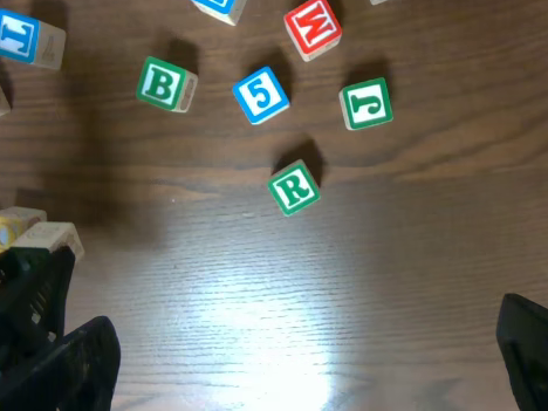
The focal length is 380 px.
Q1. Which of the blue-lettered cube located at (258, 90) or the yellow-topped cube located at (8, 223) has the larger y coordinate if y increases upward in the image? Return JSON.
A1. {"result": "the blue-lettered cube"}

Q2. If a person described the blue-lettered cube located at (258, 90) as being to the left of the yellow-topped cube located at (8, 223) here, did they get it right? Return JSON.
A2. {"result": "no"}

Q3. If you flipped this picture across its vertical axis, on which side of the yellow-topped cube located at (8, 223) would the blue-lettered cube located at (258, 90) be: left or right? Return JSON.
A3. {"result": "left"}

